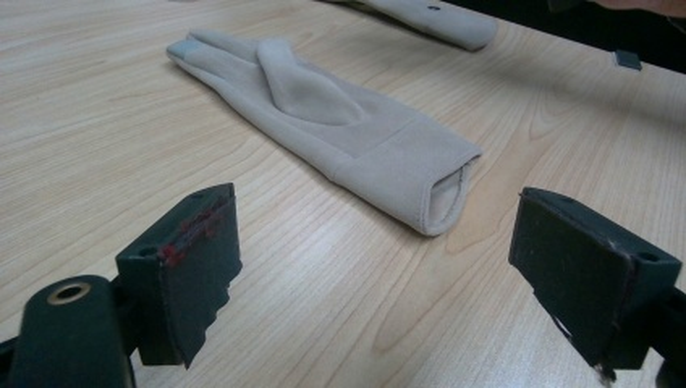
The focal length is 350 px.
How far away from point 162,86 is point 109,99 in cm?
3.5

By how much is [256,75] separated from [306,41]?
98mm

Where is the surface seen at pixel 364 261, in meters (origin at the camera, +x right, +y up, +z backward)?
(0.010, -0.030, -0.156)

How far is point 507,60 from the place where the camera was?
33.5cm

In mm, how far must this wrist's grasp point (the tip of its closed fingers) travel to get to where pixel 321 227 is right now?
59

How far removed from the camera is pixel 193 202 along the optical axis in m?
0.087

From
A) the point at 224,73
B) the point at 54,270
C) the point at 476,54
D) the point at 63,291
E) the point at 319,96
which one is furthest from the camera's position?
the point at 476,54

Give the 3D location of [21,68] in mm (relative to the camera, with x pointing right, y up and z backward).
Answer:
(-228, 89, -248)

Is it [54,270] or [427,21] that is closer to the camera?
[54,270]

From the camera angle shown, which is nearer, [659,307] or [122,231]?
[659,307]

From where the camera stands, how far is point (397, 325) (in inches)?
5.34

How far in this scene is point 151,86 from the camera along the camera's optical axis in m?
0.247

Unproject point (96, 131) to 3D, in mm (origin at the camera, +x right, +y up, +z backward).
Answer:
(-145, 37, -205)

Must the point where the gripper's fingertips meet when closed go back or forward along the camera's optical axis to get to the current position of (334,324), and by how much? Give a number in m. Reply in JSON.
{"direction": "forward", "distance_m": 0.021}

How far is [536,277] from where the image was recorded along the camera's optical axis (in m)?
0.088

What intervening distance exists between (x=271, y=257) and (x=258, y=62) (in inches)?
6.31

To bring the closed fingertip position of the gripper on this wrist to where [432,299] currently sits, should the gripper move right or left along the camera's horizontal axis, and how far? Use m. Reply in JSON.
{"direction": "right", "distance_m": 0.028}

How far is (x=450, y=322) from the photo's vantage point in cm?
13.9

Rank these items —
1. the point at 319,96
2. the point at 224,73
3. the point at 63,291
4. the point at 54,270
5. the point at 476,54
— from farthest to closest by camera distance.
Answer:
the point at 476,54, the point at 224,73, the point at 319,96, the point at 54,270, the point at 63,291

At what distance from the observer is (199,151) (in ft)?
0.658

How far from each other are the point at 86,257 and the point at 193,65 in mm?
163

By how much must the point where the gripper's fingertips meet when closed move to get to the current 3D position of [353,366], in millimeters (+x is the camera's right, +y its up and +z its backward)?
(-6, -53, -10)

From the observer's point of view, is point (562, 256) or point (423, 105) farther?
point (423, 105)

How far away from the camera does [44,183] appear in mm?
172

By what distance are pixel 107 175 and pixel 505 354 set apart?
0.202 metres

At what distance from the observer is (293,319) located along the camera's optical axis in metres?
0.134

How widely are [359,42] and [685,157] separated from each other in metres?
0.267
